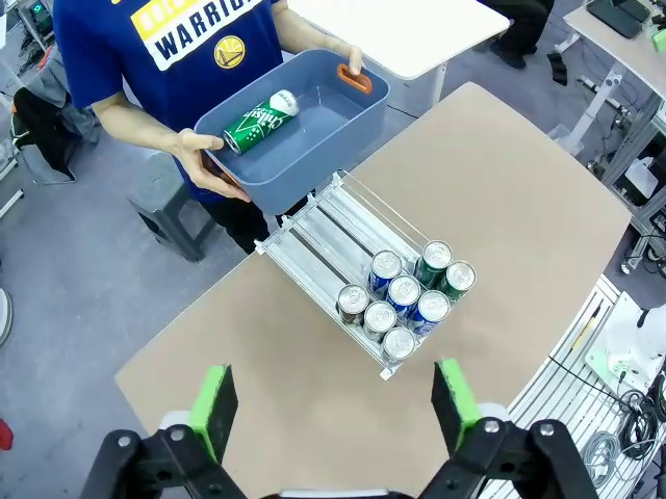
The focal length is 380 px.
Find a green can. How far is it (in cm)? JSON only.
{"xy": [459, 280], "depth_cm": 59.2}
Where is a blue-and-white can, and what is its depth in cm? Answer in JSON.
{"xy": [403, 288], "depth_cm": 59.2}
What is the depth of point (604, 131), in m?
1.993
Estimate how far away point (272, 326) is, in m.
0.726
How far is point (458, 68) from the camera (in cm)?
222.1
